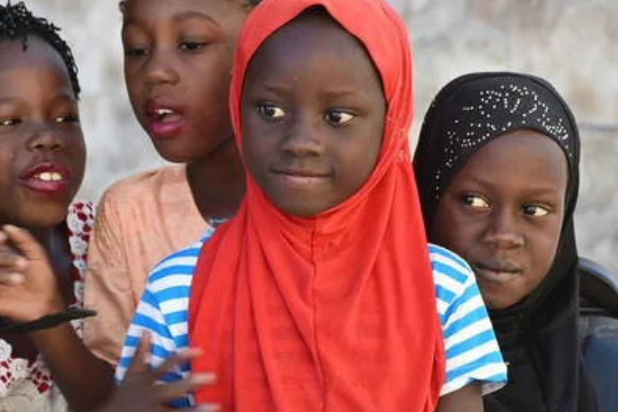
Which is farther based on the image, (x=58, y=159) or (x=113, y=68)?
(x=113, y=68)

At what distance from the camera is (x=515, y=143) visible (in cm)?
297

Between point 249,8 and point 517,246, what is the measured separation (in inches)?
29.9

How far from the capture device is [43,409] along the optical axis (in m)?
2.99

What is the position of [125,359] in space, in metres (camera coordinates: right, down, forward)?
(-0.32, 0.26, 2.65)

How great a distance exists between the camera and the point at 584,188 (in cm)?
474

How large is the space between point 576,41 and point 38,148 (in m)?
2.20

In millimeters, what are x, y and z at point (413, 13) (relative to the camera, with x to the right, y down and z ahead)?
(329, -605, 4812)

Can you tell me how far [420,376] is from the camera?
257cm

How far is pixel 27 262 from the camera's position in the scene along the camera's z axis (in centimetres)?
262

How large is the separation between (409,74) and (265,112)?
28 cm

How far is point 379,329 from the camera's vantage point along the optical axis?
102 inches

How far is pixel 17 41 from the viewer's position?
10.2 ft

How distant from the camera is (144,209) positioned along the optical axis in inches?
121

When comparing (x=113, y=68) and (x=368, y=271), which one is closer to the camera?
(x=368, y=271)

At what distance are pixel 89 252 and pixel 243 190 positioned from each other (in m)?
0.34

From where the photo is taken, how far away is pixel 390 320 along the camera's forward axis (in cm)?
258

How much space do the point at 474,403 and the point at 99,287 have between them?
2.73 ft

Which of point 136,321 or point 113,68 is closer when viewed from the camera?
point 136,321

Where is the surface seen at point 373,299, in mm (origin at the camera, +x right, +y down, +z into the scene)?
(110, 161, 2621)

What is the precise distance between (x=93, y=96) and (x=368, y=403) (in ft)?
9.07
